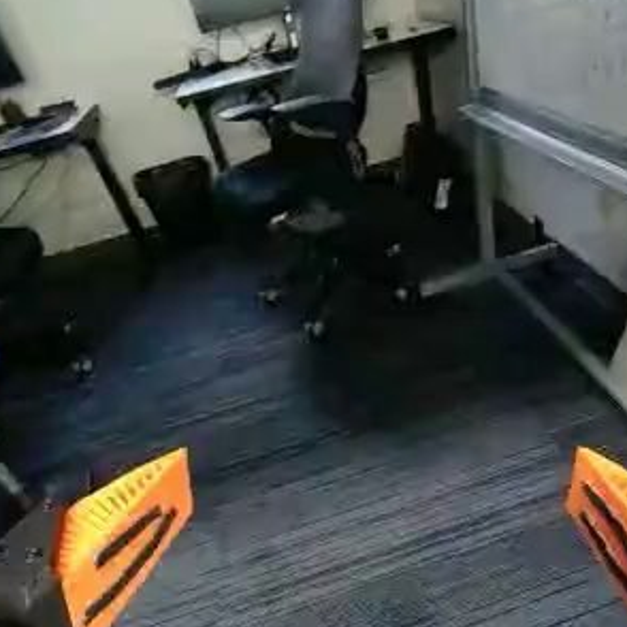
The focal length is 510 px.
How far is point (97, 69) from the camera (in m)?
2.406
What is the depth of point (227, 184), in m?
1.786
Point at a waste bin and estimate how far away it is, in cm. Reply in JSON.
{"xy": [175, 188], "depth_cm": 257.9}
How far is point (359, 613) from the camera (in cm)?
107.4
